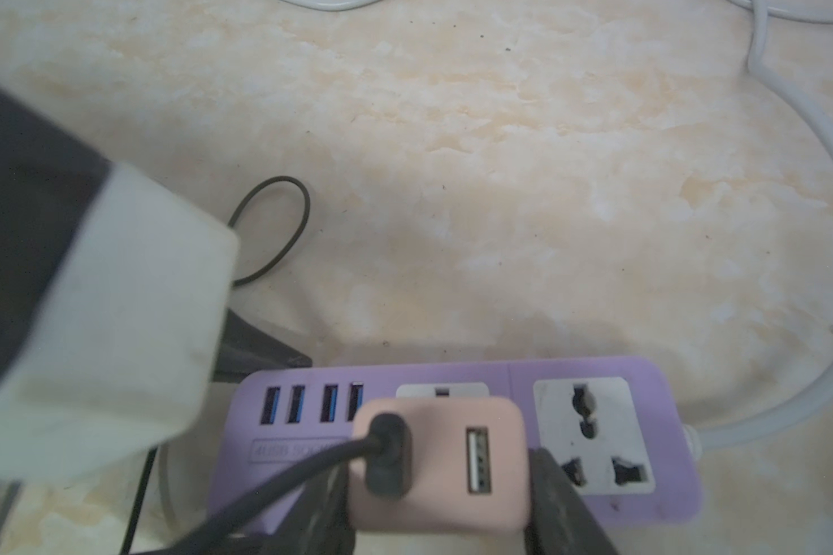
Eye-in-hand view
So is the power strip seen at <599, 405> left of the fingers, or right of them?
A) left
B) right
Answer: B
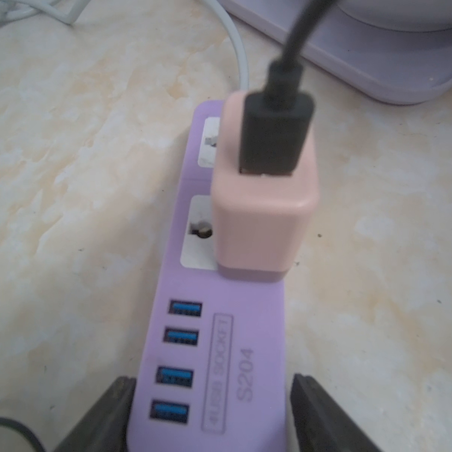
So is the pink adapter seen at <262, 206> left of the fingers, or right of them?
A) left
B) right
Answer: B
